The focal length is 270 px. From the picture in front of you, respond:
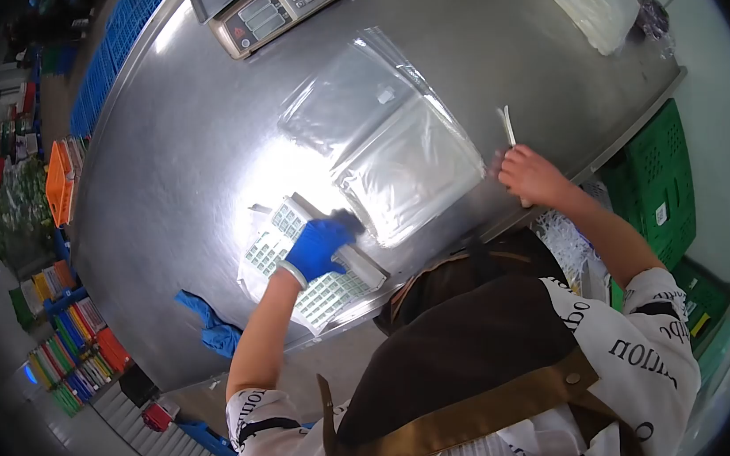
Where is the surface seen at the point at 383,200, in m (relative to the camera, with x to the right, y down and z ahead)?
(0.034, -0.049, 0.490)

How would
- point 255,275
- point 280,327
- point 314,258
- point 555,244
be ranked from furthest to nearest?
point 555,244 > point 255,275 > point 314,258 > point 280,327

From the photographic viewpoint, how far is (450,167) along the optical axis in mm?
459

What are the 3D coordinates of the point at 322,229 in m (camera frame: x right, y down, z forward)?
(-0.071, 0.003, 0.456)

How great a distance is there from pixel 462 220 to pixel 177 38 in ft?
2.657

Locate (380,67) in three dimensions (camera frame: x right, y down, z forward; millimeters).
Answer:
(28, -286, 427)

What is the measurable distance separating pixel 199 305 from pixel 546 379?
30.38 inches

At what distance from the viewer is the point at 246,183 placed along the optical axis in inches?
20.99

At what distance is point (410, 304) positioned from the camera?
389mm

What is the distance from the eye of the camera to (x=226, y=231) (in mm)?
568

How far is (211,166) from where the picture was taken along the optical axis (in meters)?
0.527

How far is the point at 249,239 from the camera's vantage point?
56.4 cm

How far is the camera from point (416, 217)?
0.490 m

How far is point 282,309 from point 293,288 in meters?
0.038

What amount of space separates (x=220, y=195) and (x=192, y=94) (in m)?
0.249

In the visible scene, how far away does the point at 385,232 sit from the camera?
0.504 m

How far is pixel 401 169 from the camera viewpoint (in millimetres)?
473

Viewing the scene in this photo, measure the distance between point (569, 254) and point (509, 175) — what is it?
680 millimetres

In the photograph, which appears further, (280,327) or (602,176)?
(602,176)

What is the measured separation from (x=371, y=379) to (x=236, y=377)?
0.212 metres

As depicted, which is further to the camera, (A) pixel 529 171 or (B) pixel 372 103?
(B) pixel 372 103

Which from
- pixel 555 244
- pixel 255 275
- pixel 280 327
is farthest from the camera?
pixel 555 244
